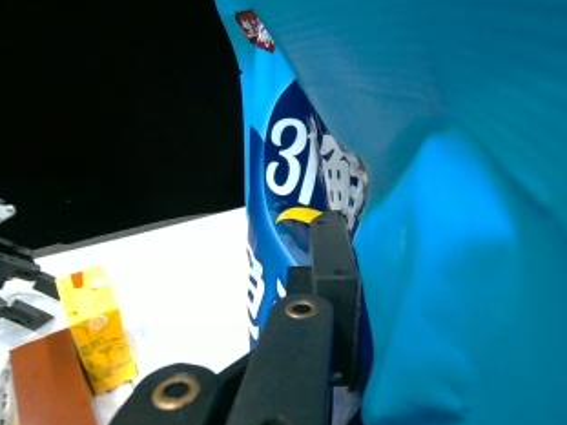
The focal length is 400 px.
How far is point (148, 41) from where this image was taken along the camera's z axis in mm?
1105

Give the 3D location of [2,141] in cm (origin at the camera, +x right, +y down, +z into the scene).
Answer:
(-75.7, -19.2, 112.2)

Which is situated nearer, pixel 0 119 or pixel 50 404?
pixel 50 404

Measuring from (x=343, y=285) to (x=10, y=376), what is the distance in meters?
0.40

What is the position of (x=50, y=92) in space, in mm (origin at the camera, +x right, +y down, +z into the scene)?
(-616, -319, 1092)

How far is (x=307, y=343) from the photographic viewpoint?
0.06 metres

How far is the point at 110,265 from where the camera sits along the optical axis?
1.823 feet

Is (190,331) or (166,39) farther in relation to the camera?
(166,39)

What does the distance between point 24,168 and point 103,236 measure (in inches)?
13.68

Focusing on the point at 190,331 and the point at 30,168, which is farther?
the point at 30,168

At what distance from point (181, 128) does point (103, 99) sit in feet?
0.79

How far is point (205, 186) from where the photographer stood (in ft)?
4.88

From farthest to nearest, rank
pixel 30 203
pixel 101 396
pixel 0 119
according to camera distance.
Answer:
pixel 30 203
pixel 0 119
pixel 101 396

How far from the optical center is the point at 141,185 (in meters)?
1.38

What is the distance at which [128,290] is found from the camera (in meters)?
0.52

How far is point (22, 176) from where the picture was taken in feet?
3.95

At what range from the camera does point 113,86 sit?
1.14 meters

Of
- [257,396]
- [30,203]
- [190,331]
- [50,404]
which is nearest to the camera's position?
[257,396]

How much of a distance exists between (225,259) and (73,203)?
3.150ft

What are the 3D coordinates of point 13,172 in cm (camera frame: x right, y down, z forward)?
(-76.9, -11.4, 118.5)

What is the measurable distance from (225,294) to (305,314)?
0.47 meters

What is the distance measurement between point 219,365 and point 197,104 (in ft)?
3.31

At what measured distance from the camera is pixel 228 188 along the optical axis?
5.045 ft
